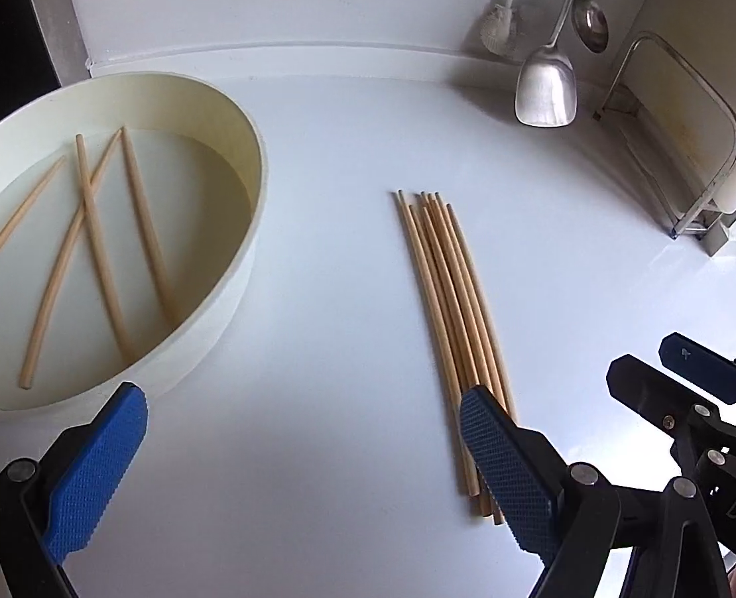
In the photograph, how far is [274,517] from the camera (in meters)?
0.201

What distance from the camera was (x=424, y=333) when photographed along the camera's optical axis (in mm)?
274

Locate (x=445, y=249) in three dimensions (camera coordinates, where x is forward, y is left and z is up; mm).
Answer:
(307, -60, 37)

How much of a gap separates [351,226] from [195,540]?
0.800 feet

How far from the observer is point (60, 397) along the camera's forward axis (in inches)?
7.20

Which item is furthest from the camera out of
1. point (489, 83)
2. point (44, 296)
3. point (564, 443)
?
point (489, 83)

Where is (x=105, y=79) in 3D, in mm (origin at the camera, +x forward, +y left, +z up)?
(251, 213, 184)

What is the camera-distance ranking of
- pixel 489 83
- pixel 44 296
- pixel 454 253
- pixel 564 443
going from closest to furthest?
1. pixel 44 296
2. pixel 564 443
3. pixel 454 253
4. pixel 489 83

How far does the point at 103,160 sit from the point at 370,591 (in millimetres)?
365

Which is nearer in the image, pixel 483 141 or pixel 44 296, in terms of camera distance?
pixel 44 296

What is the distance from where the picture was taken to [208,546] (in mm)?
184

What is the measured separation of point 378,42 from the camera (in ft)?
1.309

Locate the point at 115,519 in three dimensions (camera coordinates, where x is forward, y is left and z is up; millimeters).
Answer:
(178, 140, -133)

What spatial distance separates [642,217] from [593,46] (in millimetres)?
198

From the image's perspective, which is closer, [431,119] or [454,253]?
[454,253]

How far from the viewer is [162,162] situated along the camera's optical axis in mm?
281

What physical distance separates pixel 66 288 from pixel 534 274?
1.155 ft

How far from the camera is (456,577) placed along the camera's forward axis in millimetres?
197

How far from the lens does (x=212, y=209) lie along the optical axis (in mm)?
266

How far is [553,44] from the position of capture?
1.171 ft

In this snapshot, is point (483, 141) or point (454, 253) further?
point (483, 141)

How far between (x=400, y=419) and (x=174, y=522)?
0.148 m

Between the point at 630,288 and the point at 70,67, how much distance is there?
1.982 feet
